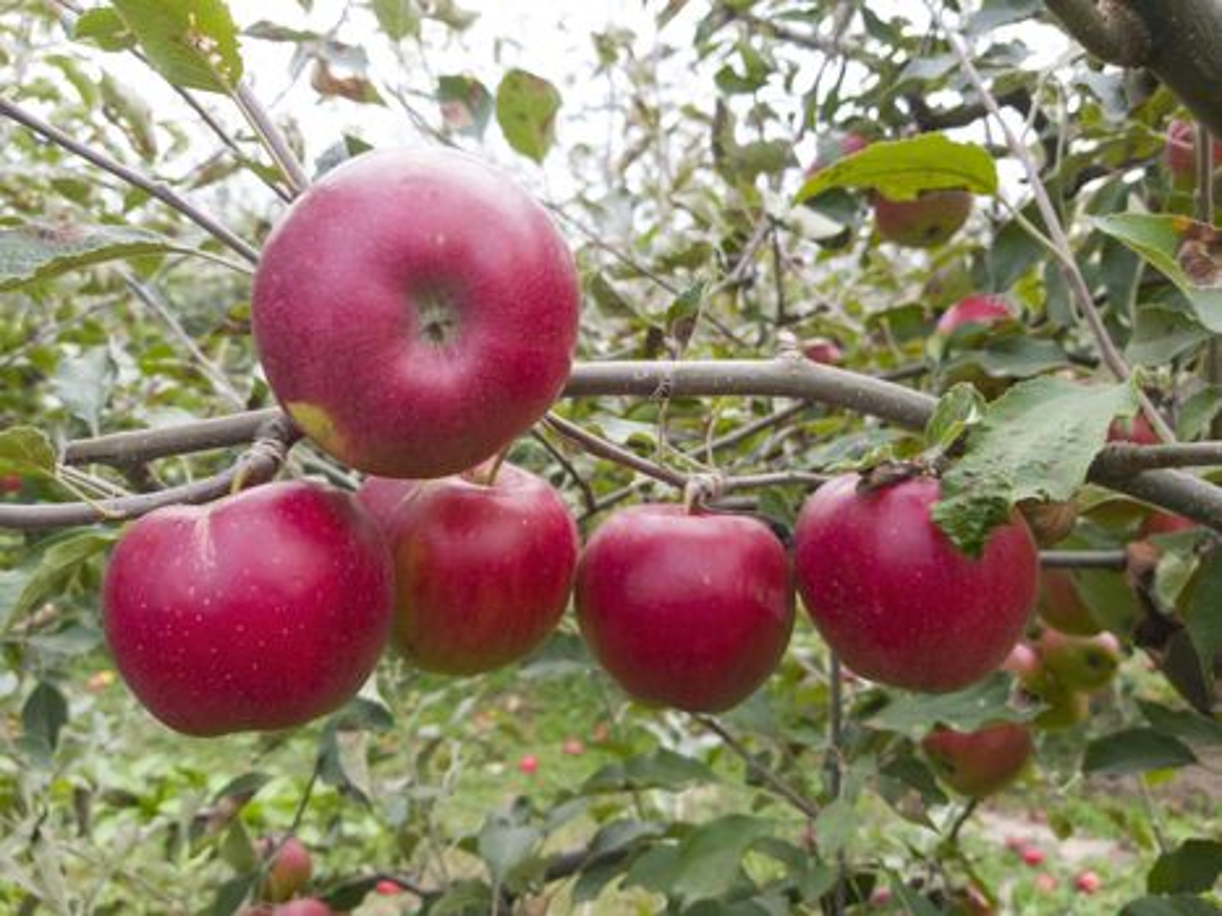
**Can the hand, opened 20 cm, get around the large red apple seen at 414,312?**
Yes.

